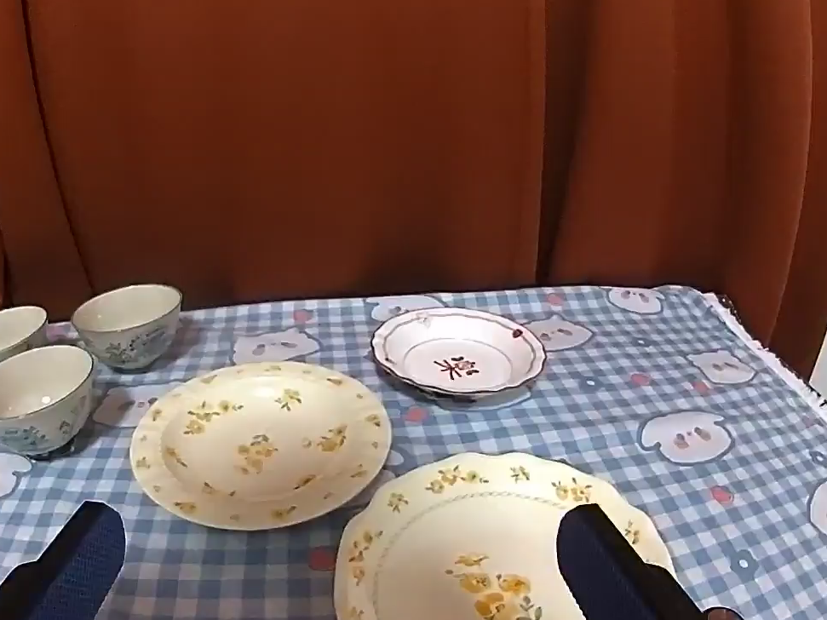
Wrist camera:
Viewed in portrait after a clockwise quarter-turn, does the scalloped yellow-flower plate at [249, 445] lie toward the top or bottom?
Top
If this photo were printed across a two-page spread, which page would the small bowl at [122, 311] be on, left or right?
Left
